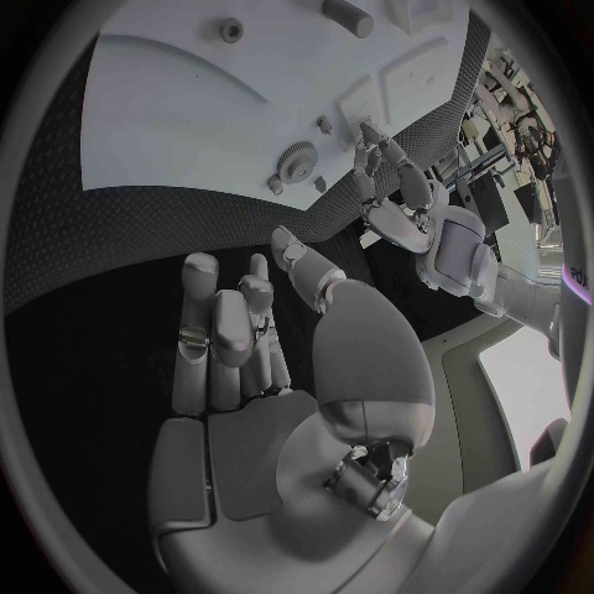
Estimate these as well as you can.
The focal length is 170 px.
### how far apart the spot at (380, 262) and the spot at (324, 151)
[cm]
Just about 220.8 centimeters.

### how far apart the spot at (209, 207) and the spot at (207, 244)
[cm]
Just about 8.5 centimeters.

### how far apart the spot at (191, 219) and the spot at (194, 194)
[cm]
Just about 4.1 centimeters.

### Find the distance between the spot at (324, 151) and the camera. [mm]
Roughly 217 millimeters.

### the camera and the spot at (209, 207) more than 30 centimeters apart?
no

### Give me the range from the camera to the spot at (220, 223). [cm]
25.1 centimeters.

